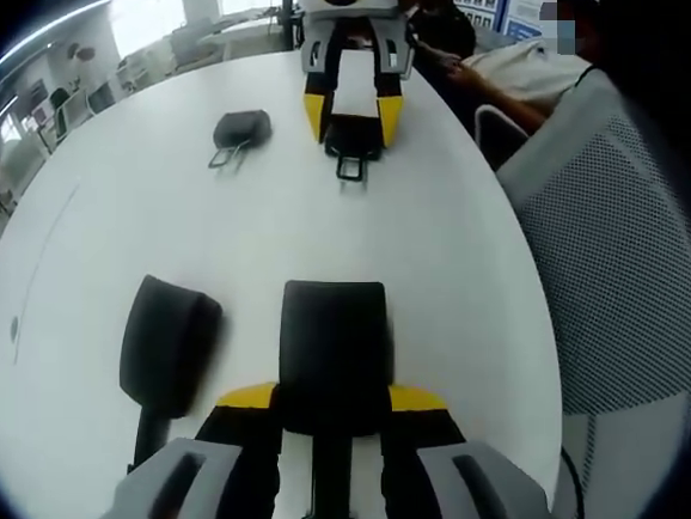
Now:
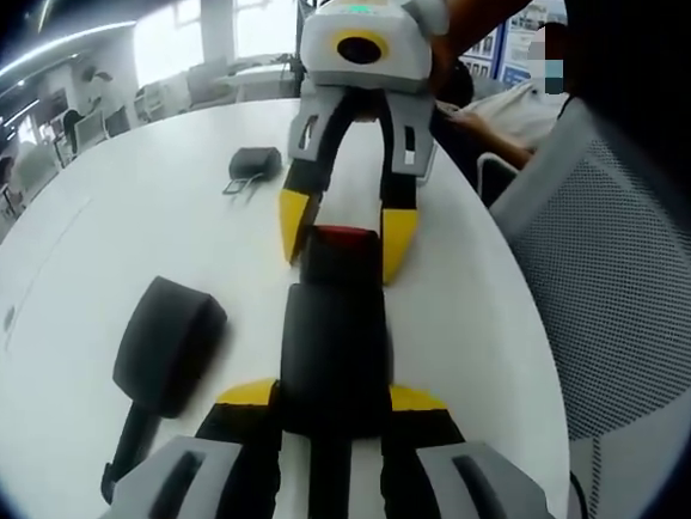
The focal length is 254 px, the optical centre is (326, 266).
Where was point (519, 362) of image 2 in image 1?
[520, 347]
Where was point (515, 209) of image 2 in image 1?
[523, 177]
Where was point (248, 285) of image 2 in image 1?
[241, 269]
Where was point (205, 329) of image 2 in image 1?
[201, 327]
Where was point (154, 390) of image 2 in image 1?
[159, 393]
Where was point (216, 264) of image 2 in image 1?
[208, 248]
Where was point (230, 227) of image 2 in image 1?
[219, 205]
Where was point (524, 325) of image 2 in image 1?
[528, 307]
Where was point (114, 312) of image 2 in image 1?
[111, 310]
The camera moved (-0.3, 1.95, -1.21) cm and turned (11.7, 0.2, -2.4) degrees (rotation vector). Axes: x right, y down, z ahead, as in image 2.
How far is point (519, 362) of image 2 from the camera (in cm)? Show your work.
Match in image 1: (520, 347)
Lens distortion: too large to triangulate
Depth by eye ≈ 12.7 cm
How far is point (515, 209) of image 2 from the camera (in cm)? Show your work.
Match in image 1: (523, 177)
Lens distortion: too large to triangulate
Depth by eye ≈ 21.2 cm
